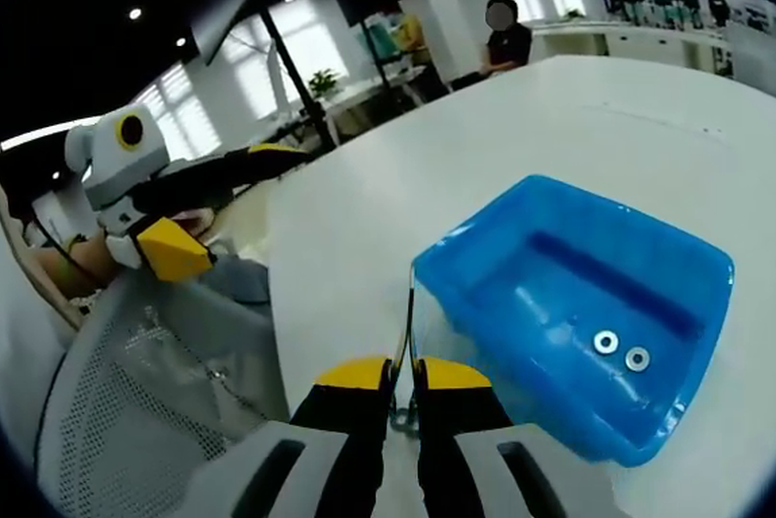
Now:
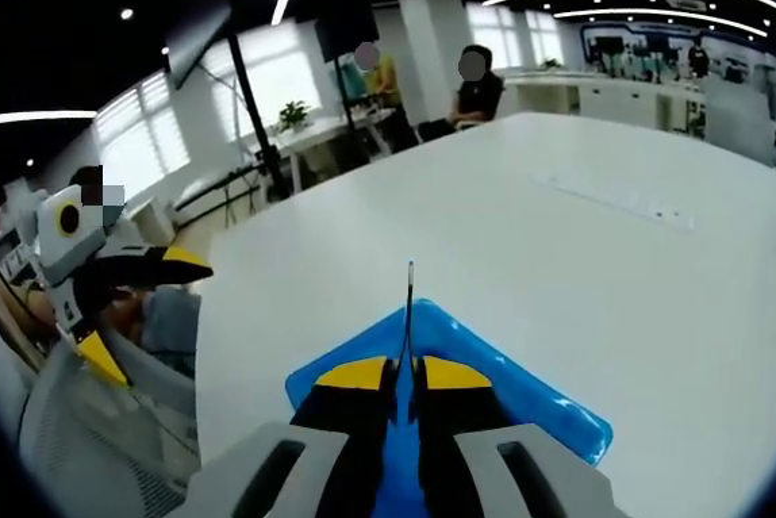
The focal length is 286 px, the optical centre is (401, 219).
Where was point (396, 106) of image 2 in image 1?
[427, 63]
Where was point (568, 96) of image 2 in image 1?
[596, 44]
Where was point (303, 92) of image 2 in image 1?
[329, 61]
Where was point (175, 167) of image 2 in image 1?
[206, 150]
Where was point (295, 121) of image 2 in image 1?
[325, 89]
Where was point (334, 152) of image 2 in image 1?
[368, 113]
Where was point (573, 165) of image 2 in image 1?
[618, 93]
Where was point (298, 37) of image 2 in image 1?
[315, 10]
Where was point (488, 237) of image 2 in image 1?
[557, 147]
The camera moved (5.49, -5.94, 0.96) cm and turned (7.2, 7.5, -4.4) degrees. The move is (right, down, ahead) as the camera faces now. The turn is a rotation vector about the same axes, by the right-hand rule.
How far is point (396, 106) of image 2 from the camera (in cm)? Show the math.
Same point in image 1: (427, 63)
Lens distortion: too large to triangulate
Depth by eye ~ 248.9 cm
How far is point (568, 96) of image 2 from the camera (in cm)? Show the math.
Same point in image 1: (596, 44)
Lens distortion: too large to triangulate
Depth by eye ~ 313.7 cm
